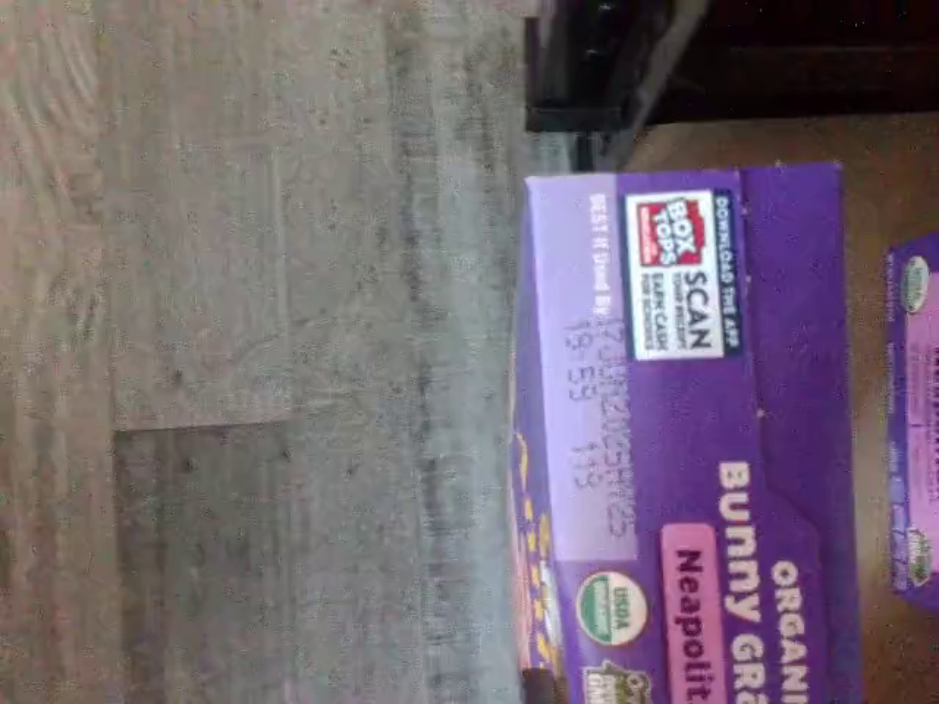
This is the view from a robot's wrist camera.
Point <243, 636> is 0.0 cm above the floor.
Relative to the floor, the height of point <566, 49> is 8.9 cm.
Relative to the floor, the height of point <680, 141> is 7.5 cm.
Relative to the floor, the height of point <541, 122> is 1.6 cm.
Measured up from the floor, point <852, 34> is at 13.7 cm.
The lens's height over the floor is 42.7 cm.
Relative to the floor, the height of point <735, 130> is 7.5 cm.
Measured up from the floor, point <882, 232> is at 7.8 cm.
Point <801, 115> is 7.8 cm above the floor.
